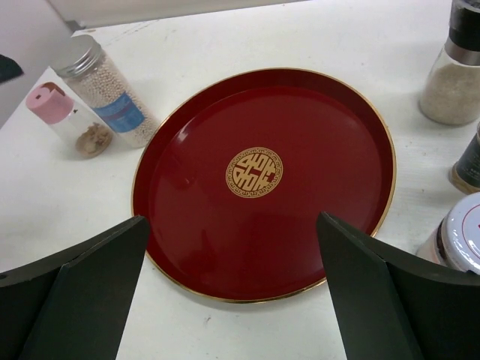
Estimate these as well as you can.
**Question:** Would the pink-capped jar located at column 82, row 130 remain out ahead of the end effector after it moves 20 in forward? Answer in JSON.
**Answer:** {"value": false}

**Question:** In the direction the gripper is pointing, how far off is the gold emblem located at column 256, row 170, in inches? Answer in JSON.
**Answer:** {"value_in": 6}

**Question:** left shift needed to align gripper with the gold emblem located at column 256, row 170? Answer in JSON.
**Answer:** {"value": false}

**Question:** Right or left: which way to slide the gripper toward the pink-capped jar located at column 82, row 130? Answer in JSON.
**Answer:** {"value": "left"}

